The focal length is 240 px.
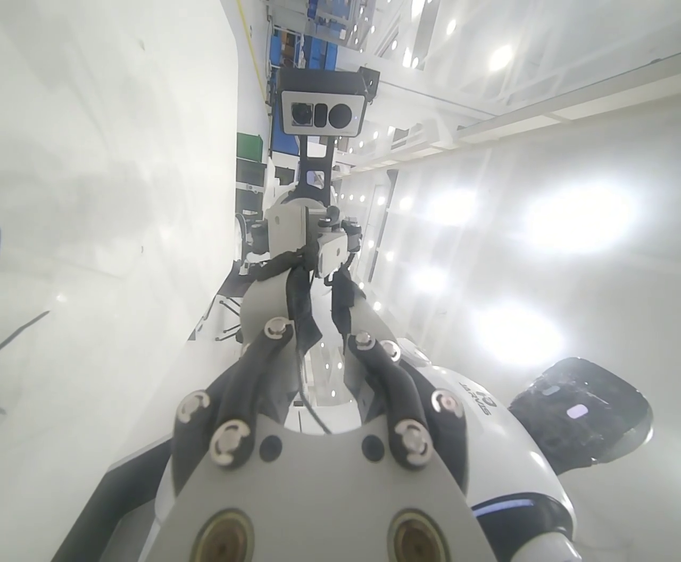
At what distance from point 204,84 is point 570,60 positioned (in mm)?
5445

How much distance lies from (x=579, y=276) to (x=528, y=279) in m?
0.55

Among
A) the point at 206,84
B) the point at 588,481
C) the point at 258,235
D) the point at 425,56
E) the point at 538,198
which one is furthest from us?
the point at 425,56

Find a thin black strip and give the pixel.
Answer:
[312, 412]

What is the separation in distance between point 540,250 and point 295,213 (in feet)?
15.50

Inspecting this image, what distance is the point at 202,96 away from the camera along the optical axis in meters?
0.40

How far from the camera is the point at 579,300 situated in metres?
3.18

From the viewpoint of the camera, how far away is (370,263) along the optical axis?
649.9 centimetres

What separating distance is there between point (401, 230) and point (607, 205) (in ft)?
10.75

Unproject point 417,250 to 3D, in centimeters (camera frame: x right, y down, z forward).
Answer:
(203.6, -63.4, 537.3)

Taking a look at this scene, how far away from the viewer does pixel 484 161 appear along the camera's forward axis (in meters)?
4.40

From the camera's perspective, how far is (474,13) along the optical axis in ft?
12.93

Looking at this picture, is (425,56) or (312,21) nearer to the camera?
(312,21)

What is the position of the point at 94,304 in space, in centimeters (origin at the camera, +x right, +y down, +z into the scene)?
(-20.6, 2.3, 21.0)

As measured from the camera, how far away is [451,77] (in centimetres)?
435.6

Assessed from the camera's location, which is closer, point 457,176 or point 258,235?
point 258,235

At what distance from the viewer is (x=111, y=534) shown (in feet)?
1.52

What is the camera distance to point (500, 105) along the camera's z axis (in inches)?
164.52
